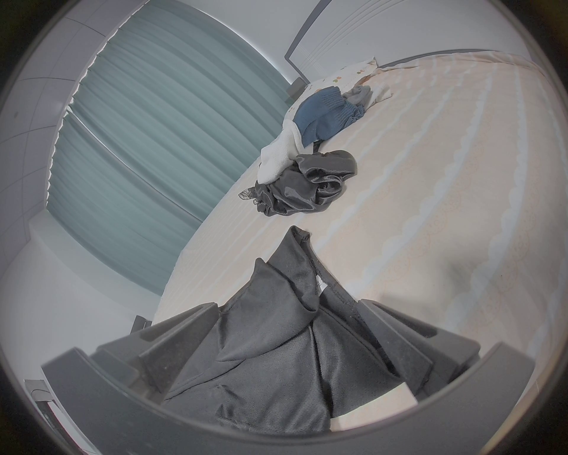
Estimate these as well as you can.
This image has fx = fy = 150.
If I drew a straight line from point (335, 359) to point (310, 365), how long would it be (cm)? Best guess: 2.3 centimeters.
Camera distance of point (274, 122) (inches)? Around 52.8 inches.
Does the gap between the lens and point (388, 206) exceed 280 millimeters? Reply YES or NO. NO
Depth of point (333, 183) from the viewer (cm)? 22.0 centimeters from the camera.
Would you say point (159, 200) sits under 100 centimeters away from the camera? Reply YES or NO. NO
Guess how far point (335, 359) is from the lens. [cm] Depth: 8.8 centimeters.
